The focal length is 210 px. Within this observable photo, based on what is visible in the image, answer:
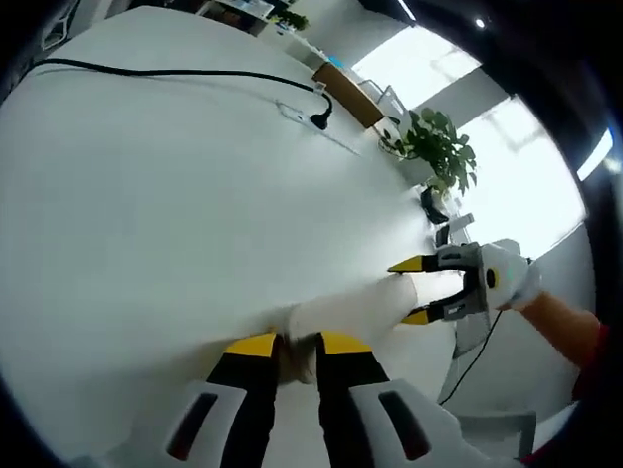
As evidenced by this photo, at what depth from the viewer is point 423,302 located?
0.369m

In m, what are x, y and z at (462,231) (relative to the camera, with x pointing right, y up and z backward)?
(1.682, 0.034, -1.903)

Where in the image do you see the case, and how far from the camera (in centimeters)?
[353,304], 16.7 centimeters

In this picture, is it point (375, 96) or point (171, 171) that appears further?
point (375, 96)

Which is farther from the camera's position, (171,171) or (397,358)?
(397,358)

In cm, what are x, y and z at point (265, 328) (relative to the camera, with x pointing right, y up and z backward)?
(-3.2, -6.5, -13.3)

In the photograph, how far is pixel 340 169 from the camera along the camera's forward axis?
1.129 ft

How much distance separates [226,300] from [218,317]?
0.013 metres

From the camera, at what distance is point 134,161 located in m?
0.109

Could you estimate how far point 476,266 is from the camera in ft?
0.686

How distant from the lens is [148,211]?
0.354 feet

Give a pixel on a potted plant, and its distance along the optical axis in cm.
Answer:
(438, 145), 69.1 cm

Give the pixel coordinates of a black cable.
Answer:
(174, 72)

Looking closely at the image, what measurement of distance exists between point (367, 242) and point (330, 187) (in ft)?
0.306

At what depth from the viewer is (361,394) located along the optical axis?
56 mm

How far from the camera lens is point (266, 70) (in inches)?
14.22

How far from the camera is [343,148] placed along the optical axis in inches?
16.25

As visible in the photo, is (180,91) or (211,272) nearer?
(211,272)

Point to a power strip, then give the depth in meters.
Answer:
(299, 114), 0.339 meters

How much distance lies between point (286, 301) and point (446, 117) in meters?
0.925

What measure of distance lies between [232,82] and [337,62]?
3.747 m
